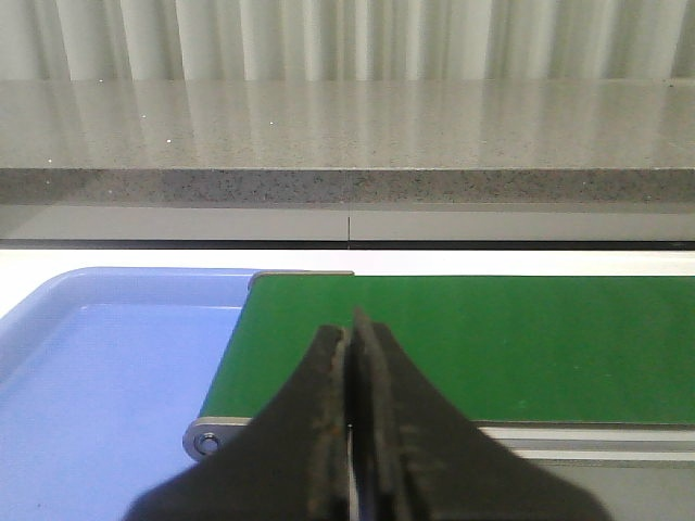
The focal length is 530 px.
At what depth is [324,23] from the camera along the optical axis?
3.337 ft

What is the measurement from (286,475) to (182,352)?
1.277ft

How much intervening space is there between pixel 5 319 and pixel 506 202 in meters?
0.470

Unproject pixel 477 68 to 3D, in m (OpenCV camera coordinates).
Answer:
(0.250, -0.325, 1.037)

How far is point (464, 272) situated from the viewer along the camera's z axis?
54.3 cm

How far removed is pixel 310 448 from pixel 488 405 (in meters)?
0.230

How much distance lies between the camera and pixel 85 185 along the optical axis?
579 mm

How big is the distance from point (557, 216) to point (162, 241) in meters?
0.440

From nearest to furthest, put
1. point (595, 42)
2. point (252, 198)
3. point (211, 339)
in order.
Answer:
point (211, 339) → point (252, 198) → point (595, 42)

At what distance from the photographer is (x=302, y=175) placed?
562 millimetres

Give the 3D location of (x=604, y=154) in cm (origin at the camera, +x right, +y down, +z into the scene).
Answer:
(27.6, -8.8, 57.8)

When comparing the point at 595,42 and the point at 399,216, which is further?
the point at 595,42

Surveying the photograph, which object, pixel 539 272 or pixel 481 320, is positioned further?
pixel 539 272

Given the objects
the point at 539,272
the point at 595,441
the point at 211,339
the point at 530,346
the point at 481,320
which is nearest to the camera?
the point at 595,441

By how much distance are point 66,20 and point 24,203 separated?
628 mm

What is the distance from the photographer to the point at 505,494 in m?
0.060

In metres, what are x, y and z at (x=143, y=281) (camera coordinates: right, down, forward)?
(-0.186, 0.041, 0.486)

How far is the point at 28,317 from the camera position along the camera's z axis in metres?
0.434

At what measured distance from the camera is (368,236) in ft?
1.960

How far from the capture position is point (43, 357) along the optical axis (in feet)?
1.387

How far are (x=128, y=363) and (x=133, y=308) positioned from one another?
8.0 cm

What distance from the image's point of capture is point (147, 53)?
41.88 inches
